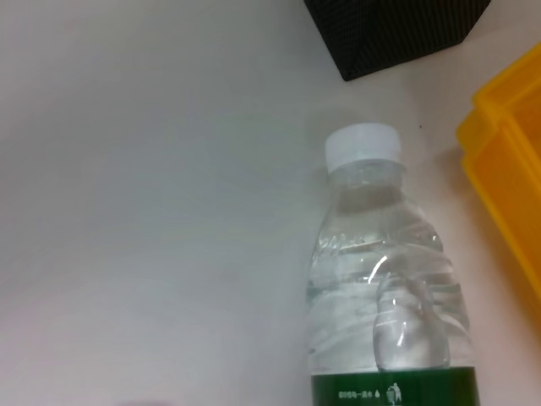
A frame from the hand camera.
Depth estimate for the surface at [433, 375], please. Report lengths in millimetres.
168 millimetres

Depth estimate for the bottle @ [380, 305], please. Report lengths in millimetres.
185 millimetres

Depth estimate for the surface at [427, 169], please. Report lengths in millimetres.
249 millimetres

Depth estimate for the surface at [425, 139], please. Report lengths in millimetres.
254 millimetres

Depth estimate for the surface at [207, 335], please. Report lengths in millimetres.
217 millimetres

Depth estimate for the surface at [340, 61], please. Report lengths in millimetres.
256 millimetres

